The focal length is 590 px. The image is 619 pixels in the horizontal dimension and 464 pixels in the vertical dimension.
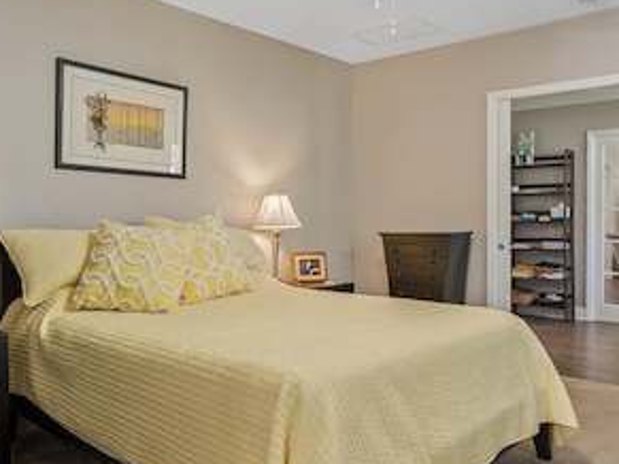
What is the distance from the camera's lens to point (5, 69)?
309cm

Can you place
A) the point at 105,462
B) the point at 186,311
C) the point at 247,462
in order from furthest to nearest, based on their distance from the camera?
1. the point at 186,311
2. the point at 105,462
3. the point at 247,462

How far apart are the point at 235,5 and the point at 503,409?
2879mm

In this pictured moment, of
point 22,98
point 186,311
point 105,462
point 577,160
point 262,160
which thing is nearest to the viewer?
point 105,462

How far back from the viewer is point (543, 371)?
2.41m

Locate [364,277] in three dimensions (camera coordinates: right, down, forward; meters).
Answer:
(0.49, 0.39, 5.05)

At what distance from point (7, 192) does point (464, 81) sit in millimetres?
3162

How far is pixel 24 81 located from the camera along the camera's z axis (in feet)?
10.4

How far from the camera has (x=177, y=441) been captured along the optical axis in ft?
5.97

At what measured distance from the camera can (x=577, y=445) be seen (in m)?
2.66

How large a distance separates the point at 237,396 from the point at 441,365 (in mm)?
701

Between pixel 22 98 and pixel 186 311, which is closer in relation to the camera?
pixel 186 311

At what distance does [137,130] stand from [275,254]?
1.33 metres

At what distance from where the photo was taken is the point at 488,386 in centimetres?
212

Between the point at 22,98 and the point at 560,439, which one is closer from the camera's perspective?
the point at 560,439

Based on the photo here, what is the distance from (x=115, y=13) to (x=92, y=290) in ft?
5.72

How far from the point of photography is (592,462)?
2.47m

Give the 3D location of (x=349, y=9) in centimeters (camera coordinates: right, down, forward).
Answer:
(28, -145, 380)

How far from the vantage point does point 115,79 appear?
3.49 metres

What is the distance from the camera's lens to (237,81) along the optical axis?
417 centimetres

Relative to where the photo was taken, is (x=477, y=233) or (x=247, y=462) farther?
(x=477, y=233)

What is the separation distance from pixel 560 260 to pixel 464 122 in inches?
104

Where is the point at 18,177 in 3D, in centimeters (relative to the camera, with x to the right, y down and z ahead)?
(-148, -28, 315)
